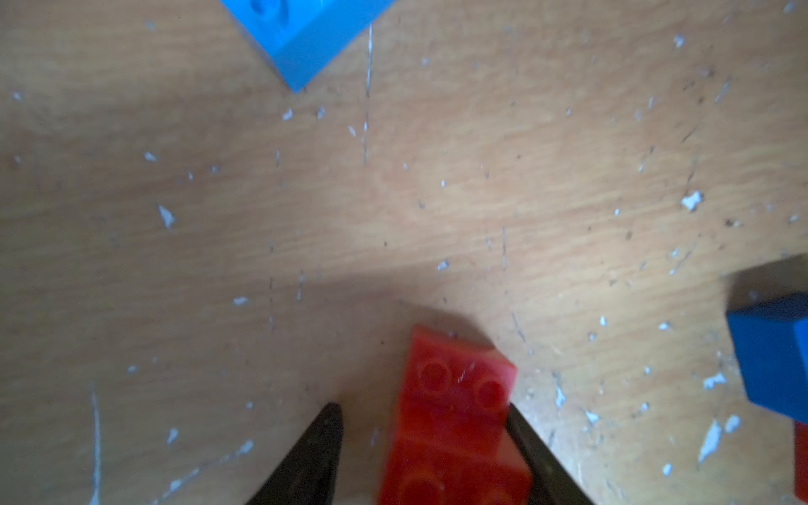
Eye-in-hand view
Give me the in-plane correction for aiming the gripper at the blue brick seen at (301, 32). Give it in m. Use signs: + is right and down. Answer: -0.032, -0.105
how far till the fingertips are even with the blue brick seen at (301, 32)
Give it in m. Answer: 0.039
